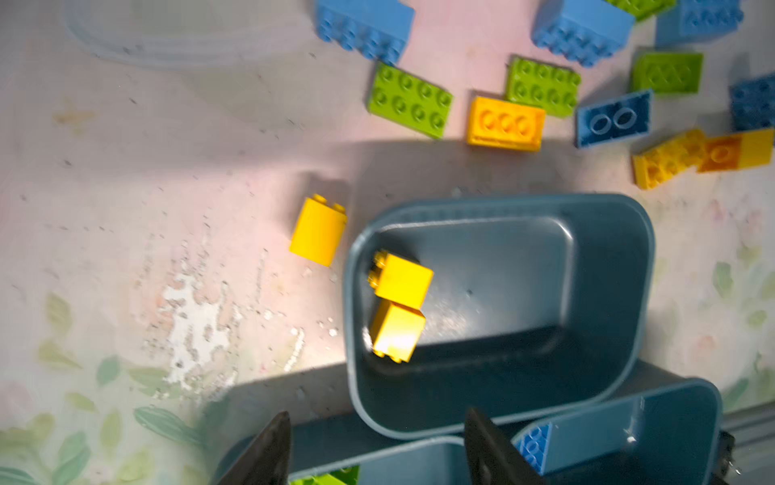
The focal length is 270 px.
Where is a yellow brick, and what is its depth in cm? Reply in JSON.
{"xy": [321, 221], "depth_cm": 20.0}
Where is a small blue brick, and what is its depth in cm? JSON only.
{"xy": [614, 120], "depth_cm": 23.7}
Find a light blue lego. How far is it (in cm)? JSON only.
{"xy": [582, 29], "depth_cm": 21.1}
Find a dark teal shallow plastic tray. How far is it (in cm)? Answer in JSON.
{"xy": [534, 308], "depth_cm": 28.3}
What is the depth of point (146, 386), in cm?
23.0
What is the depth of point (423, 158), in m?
0.237
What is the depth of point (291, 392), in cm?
25.5
